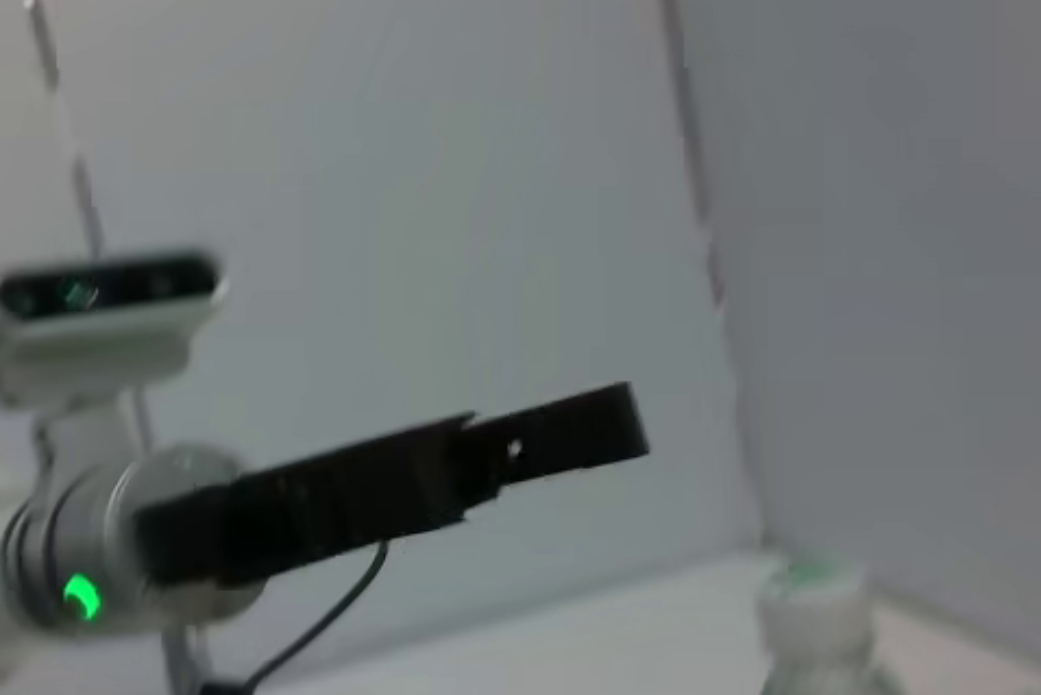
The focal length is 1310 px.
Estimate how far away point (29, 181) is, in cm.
78.5
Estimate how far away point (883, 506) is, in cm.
81.7
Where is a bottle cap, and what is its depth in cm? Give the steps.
Pixel: (813, 604)
Edge pixels: (761, 616), (869, 606)
Size in the image = √((869 − 761)² + (616 − 606)²) = 108 px
True size ≈ 3.2 cm
Depth = focal length × true size / size in the image = 1310 × 3.2 / 108 = 38.8 cm
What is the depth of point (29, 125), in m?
0.78
